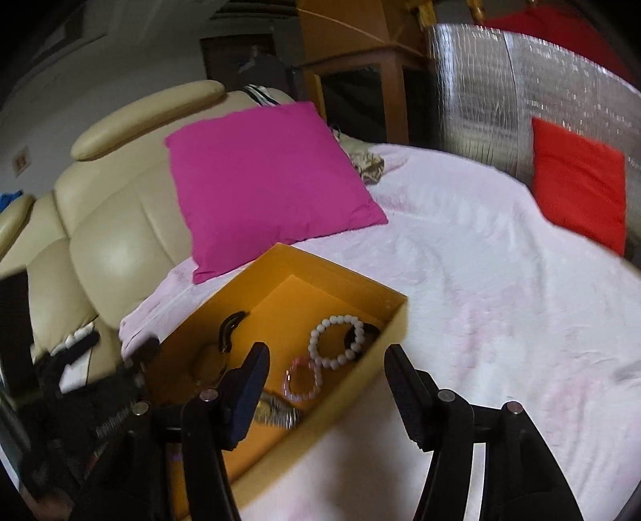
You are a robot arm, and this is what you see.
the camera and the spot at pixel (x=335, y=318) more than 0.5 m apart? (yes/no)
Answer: No
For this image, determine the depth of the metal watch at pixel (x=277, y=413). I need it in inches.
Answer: Close to 8.5 in.
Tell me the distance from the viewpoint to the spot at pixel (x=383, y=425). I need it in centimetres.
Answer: 19.6 cm, roughly.
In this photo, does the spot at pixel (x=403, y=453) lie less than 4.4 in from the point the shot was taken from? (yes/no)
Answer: No
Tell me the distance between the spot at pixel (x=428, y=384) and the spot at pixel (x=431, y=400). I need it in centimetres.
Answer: Estimated: 1.0 cm.
